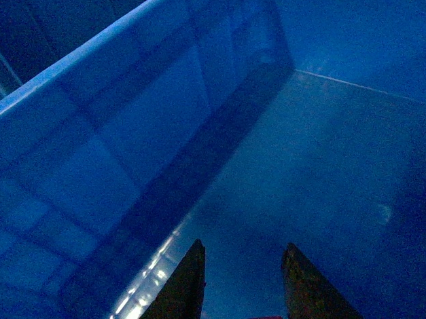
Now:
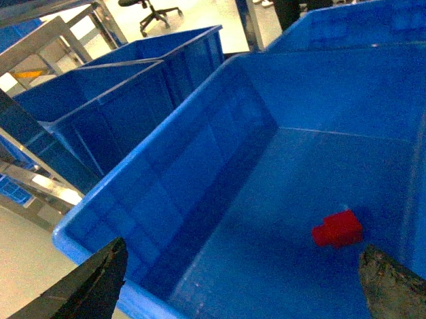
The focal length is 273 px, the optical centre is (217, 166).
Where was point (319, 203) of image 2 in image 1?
[346, 198]
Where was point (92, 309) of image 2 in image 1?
on the gripper
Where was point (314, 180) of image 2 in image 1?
[340, 160]
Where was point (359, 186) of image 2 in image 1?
[407, 181]
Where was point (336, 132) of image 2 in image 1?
[379, 89]
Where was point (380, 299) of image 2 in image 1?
on the gripper
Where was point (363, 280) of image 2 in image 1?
on the gripper
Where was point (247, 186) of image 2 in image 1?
[241, 154]
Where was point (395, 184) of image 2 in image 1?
out of view
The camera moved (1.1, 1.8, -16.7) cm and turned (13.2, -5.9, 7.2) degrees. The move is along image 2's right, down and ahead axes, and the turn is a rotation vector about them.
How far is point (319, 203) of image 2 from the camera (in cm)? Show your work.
In image 1: (346, 198)
Lens distortion: small
With the camera's turn undone = (346, 198) rotated by (-13.2, 5.9, -7.2) degrees = (398, 248)
Disparity in x = 398 - 319 = 79 px
Pixels from centre = 398 - 217 = 181 px
Depth = (focal length * move right - pixels from centre * move ahead) / disparity = (273 * 1.1 - 181 * (-16.7)) / 79 = (300.3 - (-3022.7)) / 79 = 3323 / 79 = 42.1 cm
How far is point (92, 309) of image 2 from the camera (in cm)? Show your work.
In image 1: it moves with the camera, so can't triangulate
Depth ≈ 7.7 cm
